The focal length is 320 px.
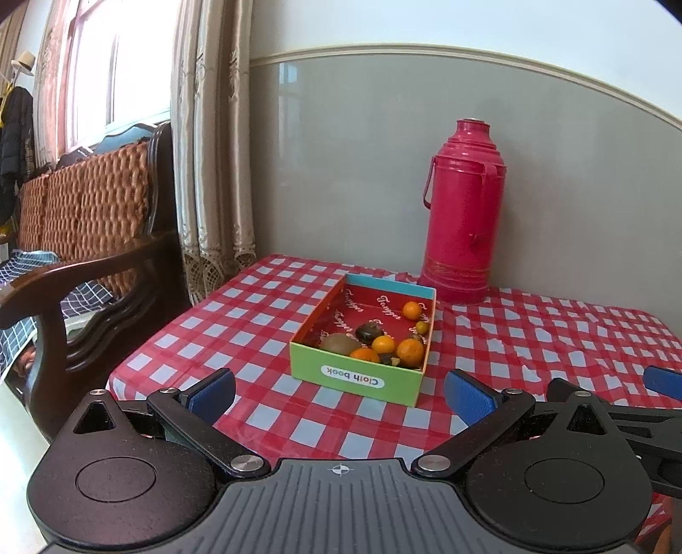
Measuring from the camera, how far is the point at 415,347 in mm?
411

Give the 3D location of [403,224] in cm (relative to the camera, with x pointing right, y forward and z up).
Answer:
(14.7, 72.4, 16.4)

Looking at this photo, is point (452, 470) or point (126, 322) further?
point (126, 322)

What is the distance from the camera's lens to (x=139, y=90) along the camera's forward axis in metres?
0.898

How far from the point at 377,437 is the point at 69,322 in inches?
31.91

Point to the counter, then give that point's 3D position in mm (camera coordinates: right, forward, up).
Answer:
[533, 341], at (339, 484, -82)

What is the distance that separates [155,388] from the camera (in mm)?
355

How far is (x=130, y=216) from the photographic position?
761 millimetres

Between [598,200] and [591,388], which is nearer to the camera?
[591,388]

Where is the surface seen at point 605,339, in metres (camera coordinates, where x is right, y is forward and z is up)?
(0.532, 0.473, -0.090)

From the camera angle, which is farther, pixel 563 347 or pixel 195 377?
pixel 563 347

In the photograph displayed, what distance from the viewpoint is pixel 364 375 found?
35.7cm

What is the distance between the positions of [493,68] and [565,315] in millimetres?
563

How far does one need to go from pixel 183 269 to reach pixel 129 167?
377 millimetres

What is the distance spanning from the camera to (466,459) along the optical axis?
61 millimetres

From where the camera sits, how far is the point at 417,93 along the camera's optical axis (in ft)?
1.935

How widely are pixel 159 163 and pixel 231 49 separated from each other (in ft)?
1.191

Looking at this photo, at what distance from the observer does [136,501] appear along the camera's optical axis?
0.041 metres

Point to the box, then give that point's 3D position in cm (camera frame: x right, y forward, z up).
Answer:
[362,377], at (2.5, 36.0, -9.5)
